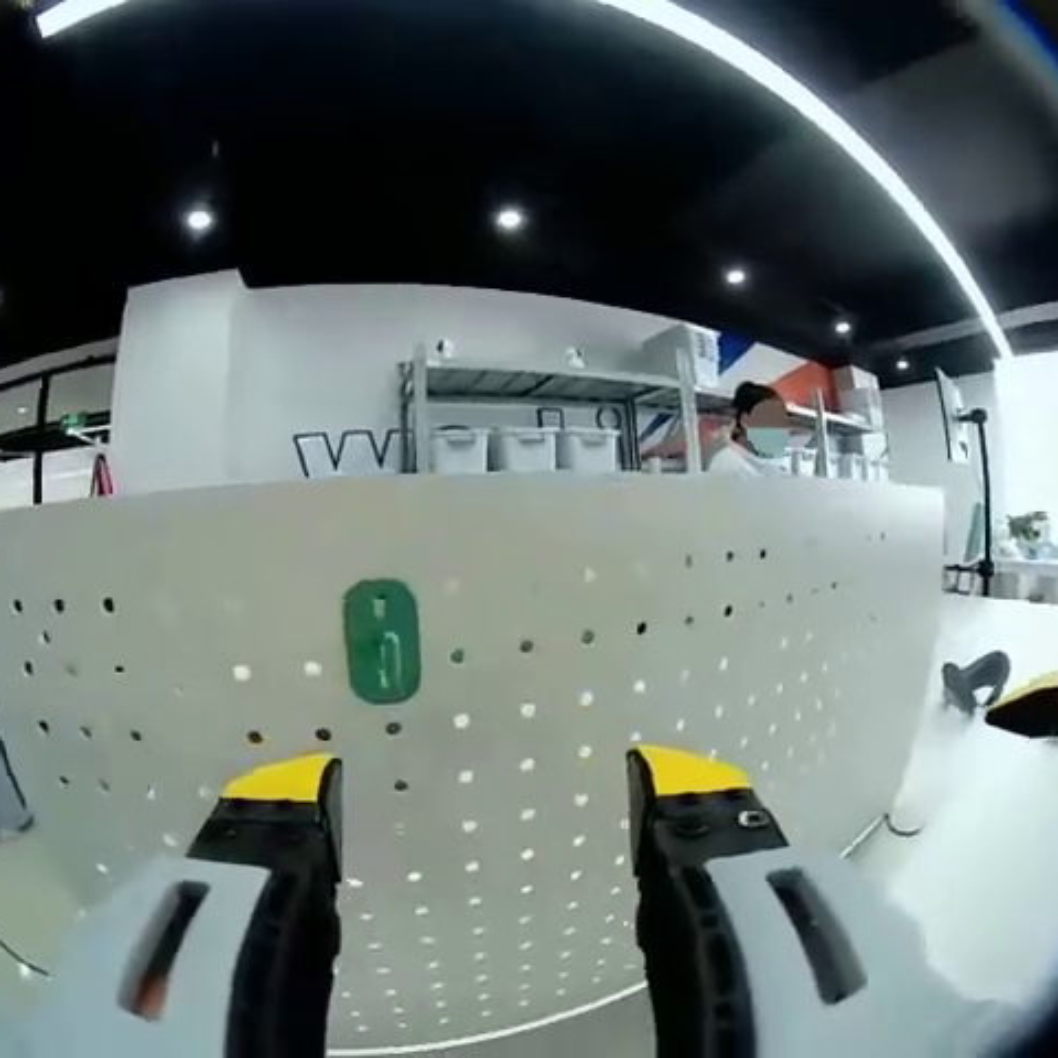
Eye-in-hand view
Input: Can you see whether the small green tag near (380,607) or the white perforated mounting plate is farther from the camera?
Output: The white perforated mounting plate
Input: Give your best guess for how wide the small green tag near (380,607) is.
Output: Approximately 26 mm
